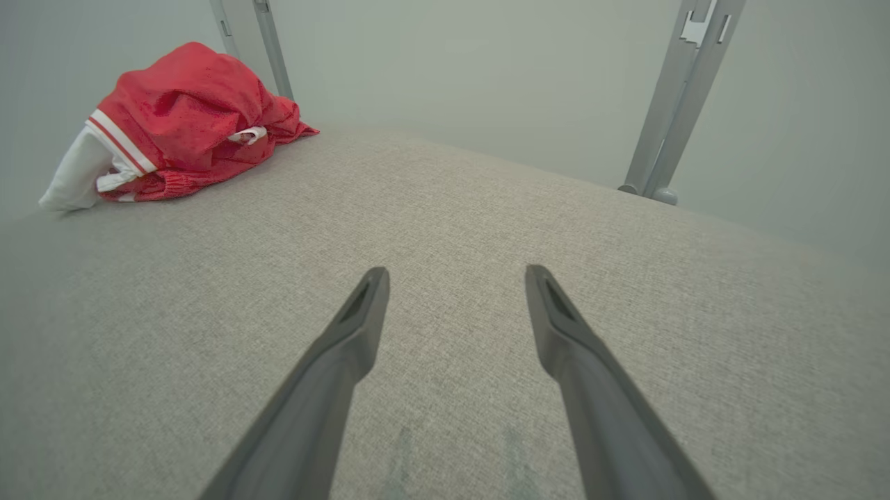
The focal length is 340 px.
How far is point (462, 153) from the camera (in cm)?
37.2
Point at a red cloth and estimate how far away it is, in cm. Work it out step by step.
Position in the image: (181, 103)
Edge pixels: (159, 59), (218, 181)
Size in pixels = √((218 − 159)² + (181 − 59)²) = 136 px
Real size ≈ 12.6 cm
Distance from the camera = focal length × real size ÷ size in pixels = 340 × 12.6 ÷ 136 = 31.5 cm
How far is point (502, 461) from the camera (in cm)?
14.3
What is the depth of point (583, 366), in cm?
7.4
